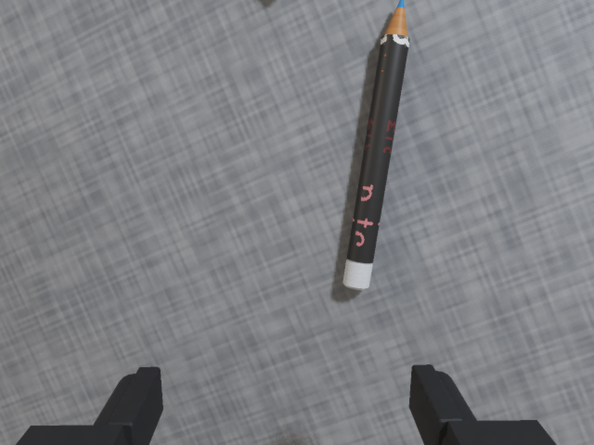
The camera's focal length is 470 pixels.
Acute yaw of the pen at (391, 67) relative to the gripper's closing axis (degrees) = 82°
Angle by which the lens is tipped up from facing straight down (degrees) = 10°
